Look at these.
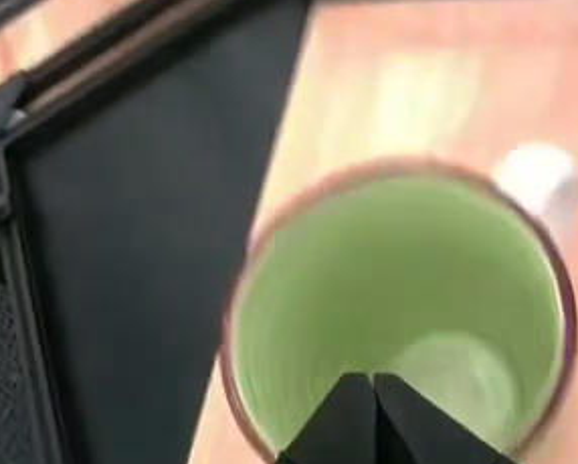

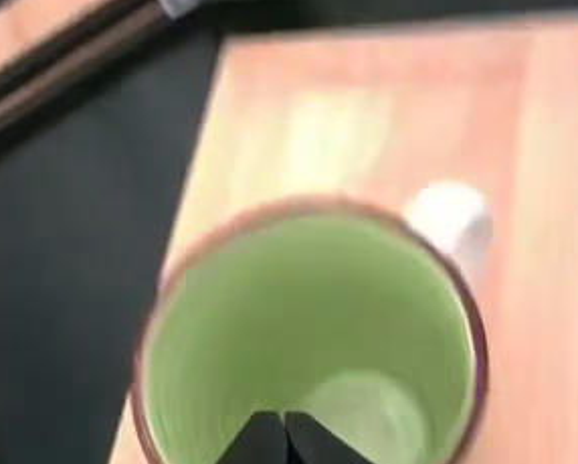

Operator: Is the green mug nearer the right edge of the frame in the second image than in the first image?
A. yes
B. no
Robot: B
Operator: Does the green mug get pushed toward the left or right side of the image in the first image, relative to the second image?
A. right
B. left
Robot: A
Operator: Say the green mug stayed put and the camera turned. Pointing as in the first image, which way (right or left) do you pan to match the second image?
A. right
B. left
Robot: A
